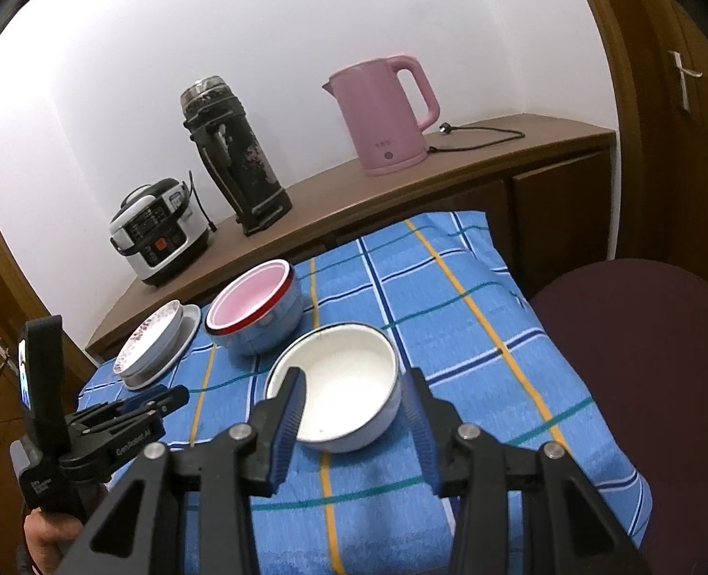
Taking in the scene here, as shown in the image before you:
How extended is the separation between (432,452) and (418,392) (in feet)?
0.091

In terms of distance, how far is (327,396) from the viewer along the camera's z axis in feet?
0.793

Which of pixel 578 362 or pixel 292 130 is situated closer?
pixel 578 362

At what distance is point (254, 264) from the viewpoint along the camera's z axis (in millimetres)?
494

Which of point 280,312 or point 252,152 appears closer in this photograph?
point 280,312

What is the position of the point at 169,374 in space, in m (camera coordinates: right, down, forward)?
(-0.277, 0.127, 0.367)

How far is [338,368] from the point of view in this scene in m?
0.249

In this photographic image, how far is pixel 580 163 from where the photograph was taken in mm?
440

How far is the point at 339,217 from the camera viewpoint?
1.537 ft

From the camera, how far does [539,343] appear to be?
0.666 feet

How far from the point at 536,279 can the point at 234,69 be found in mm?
938

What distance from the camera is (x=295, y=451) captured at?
205 millimetres

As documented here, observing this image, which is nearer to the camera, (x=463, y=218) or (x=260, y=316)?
(x=260, y=316)

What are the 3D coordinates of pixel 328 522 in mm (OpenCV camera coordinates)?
(-16, 155, 150)

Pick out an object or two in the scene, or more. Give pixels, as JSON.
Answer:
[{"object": "dark maroon chair seat", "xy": [648, 358]}]

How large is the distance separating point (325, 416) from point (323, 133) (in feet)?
2.461

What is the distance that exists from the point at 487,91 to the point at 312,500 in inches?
40.63

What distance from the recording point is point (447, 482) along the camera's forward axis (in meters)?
0.061
